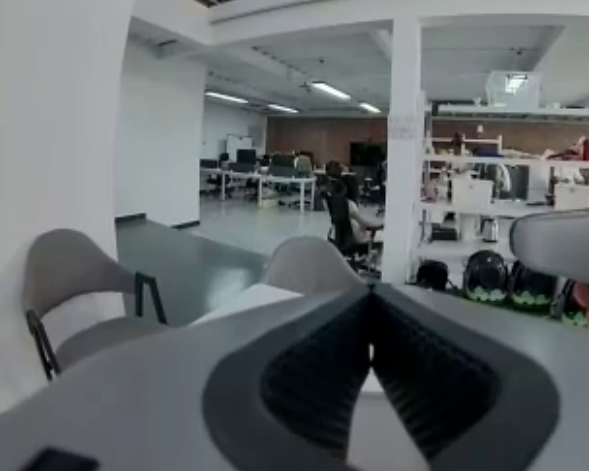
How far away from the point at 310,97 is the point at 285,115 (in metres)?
0.82

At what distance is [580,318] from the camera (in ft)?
4.57

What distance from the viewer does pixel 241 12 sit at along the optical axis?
2.58 metres

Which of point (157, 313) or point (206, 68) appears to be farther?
point (206, 68)

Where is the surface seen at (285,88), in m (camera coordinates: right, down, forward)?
(-0.249, -2.665, 4.974)

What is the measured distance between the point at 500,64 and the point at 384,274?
3.29 meters

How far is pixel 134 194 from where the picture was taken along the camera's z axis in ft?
13.29

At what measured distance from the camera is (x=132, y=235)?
12.187 feet

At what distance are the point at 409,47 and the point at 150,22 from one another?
2551mm

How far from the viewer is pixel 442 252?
232.8cm

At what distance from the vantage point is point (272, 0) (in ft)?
7.71

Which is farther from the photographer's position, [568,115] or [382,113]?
[382,113]

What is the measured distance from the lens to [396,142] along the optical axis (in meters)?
2.14

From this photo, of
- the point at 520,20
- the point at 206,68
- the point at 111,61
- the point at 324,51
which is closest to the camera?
the point at 111,61

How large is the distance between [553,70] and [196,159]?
18.294 ft

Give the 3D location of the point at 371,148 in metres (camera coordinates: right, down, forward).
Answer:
(1.444, -1.638, 5.308)

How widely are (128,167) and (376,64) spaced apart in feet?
12.51

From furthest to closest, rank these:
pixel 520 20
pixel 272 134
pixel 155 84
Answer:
pixel 272 134, pixel 155 84, pixel 520 20

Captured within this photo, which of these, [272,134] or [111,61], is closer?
[111,61]

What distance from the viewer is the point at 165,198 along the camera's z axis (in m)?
4.47

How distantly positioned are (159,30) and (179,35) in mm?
226

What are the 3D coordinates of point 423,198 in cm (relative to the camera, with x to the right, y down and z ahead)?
(108.0, -27.4, 232.4)

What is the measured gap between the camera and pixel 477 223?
8.185 ft
